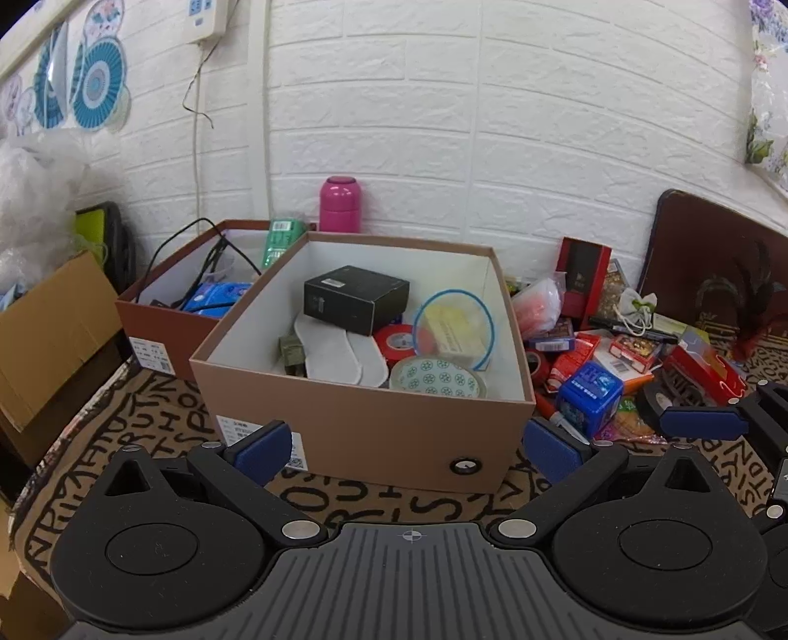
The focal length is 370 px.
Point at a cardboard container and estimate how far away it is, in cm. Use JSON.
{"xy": [381, 436], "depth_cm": 26.8}
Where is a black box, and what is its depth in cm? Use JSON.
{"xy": [359, 301], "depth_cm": 41.2}
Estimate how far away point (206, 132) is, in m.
0.501
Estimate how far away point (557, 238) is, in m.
0.544
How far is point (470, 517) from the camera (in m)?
0.284
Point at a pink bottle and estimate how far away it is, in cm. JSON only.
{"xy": [340, 194], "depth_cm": 49.0}
